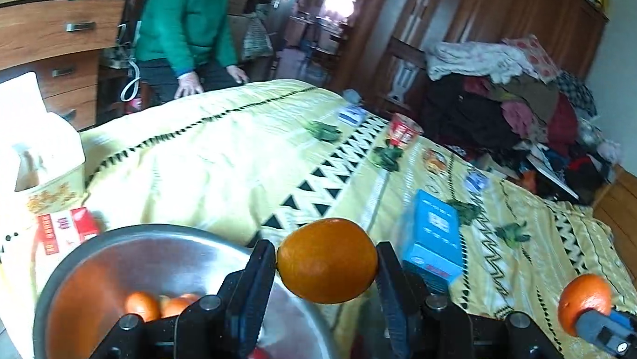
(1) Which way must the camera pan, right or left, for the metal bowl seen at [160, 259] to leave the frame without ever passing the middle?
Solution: right
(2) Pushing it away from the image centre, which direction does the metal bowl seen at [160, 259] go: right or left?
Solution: left
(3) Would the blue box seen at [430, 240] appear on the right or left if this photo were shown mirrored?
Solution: left
